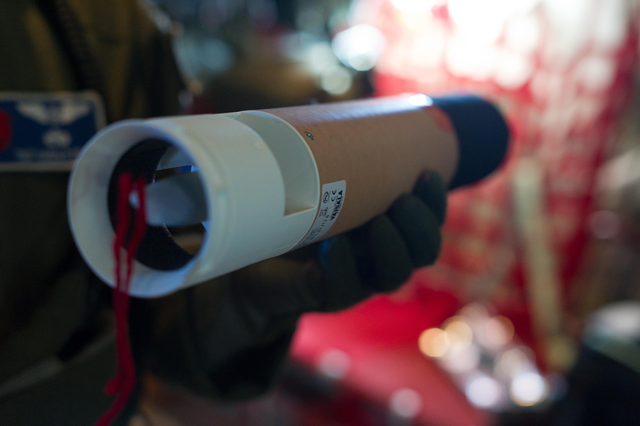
<question>the white label on tube vs the black end cap, which is further away</question>
<answer>Looks like the black end cap.</answer>
<question>What's the biggest dimension of the black end cap?</question>
<answer>Maybe 0.066 metres.</answer>
<question>Estimate the true distance between the white label on tube near <325, 212> and the black end cap near <475, 136>.</question>
<answer>0.171 metres</answer>
